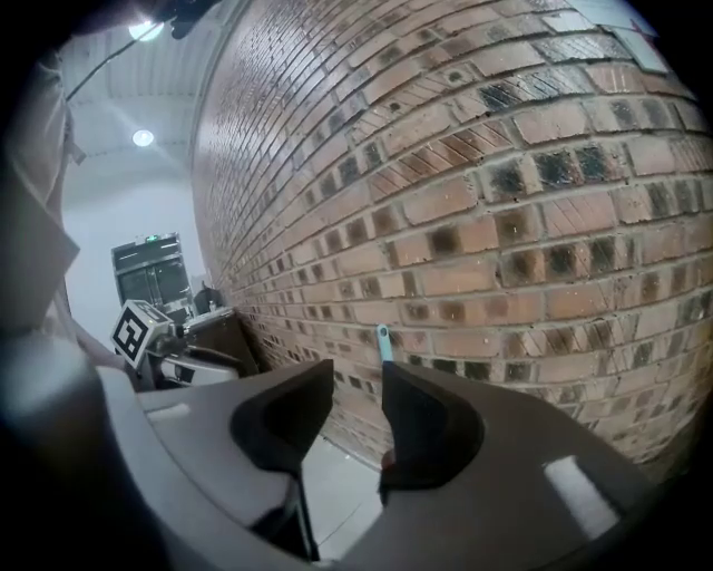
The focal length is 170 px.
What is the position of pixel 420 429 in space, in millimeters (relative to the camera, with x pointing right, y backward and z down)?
(30, -61, 71)

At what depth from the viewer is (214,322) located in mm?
948

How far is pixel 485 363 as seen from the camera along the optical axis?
0.774ft

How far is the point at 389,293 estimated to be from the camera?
1.072 ft

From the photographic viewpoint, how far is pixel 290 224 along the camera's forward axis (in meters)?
0.475

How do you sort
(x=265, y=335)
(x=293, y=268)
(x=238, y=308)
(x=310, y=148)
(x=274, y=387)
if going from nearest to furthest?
(x=274, y=387), (x=310, y=148), (x=293, y=268), (x=265, y=335), (x=238, y=308)

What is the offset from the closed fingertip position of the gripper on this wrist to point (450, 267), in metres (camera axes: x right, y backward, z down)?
(0.153, -0.135, -0.073)

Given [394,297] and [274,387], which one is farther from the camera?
[394,297]

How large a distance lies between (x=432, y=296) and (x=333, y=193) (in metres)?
0.290

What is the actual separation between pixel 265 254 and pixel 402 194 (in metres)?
0.600

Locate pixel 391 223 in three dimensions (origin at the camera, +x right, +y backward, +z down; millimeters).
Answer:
(61, -283, -99)

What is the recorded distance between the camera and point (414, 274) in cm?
28.3

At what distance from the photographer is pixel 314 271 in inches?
18.06

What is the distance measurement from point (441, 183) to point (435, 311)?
20.8 centimetres

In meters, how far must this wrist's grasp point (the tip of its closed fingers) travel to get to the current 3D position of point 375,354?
0.323

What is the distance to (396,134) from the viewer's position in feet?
0.743

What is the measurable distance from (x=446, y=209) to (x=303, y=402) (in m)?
0.274

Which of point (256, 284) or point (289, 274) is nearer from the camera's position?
point (289, 274)

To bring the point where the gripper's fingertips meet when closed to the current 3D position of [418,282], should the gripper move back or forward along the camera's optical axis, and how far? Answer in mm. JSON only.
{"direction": "forward", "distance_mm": 176}

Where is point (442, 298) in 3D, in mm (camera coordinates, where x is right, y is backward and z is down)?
(143, -262, 31)

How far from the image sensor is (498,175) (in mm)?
163

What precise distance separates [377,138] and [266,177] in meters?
0.450

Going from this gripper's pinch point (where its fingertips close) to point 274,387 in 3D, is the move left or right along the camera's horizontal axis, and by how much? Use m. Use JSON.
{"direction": "left", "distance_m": 0.025}

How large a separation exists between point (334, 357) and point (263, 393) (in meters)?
0.520

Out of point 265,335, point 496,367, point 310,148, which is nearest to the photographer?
point 496,367

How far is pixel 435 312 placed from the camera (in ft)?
0.907

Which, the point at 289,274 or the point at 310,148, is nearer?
the point at 310,148
